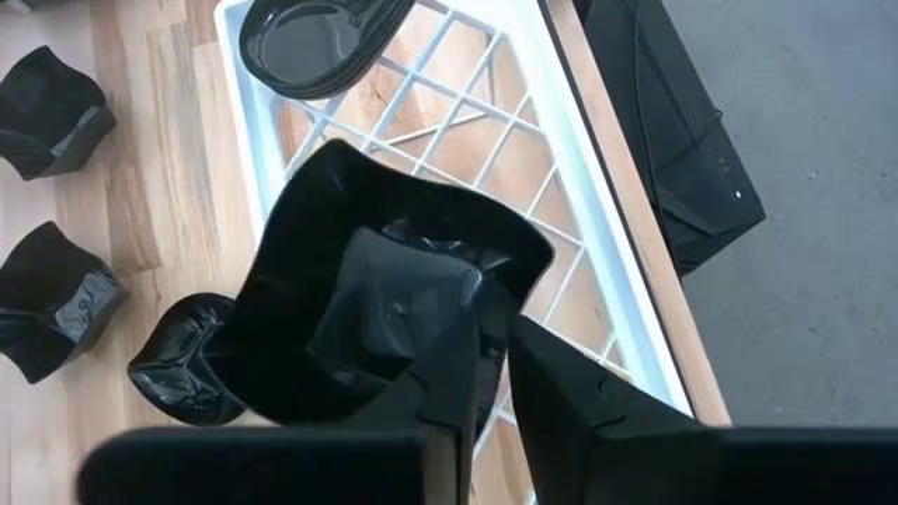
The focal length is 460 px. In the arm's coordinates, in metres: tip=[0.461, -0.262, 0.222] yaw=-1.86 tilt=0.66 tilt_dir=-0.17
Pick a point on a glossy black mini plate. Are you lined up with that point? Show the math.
Glossy black mini plate: pixel (379, 293)
Going straight down, the gripper lands at: (492, 372)
Offset right in the image ~ -0.037 m
Offset up in the image ~ 0.017 m
Image right, in the arm's axes = (cos(yaw), sin(yaw)) = (cos(-1.86), sin(-1.86)) = (-0.285, -0.958)
Image up, in the arm's axes = (-sin(yaw), cos(yaw)) = (0.958, -0.285)
Move = offset right * image right + offset up * image up = -0.037 * (-0.285, -0.958) + 0.017 * (0.958, -0.285) = (0.027, 0.031) m
New position = tip + move = (0.461, -0.262) + (0.027, 0.031) = (0.488, -0.231) m
Length of the move = sqrt(0.027**2 + 0.031**2) = 0.041 m
Lined up (within 0.02 m)? 0.041 >= 0.02, so no
